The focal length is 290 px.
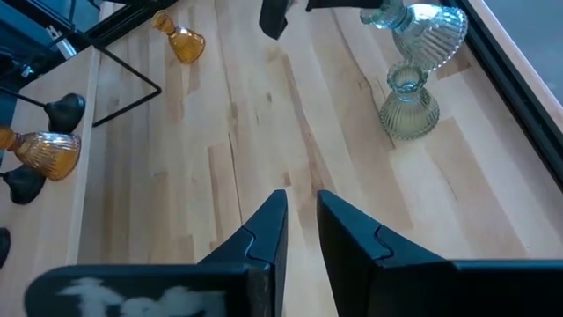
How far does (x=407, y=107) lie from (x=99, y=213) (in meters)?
0.569

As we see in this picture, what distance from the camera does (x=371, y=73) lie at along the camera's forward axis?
16.04 inches

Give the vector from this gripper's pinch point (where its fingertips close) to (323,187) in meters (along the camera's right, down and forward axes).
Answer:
(0.048, 0.024, 0.274)

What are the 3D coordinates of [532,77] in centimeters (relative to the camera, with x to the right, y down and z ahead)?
(28.2, -8.8, 31.4)

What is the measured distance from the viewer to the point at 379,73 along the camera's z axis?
402 mm

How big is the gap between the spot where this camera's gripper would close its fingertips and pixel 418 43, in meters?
0.250

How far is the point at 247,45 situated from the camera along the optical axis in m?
0.528

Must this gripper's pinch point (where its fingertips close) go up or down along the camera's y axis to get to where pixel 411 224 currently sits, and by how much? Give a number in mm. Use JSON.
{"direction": "down", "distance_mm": 60}

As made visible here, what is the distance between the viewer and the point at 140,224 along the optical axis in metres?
0.495

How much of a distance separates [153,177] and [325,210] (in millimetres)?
492

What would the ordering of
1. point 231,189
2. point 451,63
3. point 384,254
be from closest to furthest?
point 384,254
point 451,63
point 231,189

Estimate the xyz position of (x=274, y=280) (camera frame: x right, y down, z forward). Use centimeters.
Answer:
(-0.1, 2.6, 6.0)

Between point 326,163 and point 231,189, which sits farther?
point 231,189

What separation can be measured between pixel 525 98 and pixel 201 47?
1.719 ft

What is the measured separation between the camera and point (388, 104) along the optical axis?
352 mm

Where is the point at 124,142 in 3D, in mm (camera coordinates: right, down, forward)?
(-322, -30, 586)

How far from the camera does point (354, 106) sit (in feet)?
1.319

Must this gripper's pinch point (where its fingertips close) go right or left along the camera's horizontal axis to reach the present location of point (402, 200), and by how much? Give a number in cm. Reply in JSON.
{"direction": "right", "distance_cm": 13.6}

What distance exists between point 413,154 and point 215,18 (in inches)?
18.99

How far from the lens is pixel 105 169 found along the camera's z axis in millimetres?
583

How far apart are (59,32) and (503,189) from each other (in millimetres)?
905

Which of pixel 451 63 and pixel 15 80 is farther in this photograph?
pixel 15 80

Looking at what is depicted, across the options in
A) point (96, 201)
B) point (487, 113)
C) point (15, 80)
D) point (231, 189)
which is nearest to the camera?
point (487, 113)

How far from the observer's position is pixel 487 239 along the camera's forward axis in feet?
0.961

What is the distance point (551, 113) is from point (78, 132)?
1.888ft

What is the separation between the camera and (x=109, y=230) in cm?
52.1

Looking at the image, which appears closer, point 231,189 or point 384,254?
point 384,254
